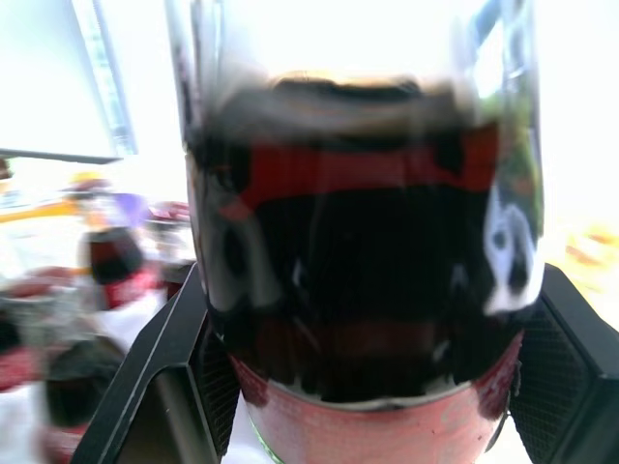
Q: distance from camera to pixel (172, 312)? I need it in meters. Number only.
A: 0.07
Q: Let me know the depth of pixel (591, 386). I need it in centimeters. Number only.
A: 6
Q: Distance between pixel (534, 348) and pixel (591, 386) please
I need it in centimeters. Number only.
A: 1
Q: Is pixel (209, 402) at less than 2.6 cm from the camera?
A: no
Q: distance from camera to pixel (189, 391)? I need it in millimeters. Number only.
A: 59
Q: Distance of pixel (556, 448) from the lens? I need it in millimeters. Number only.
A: 60
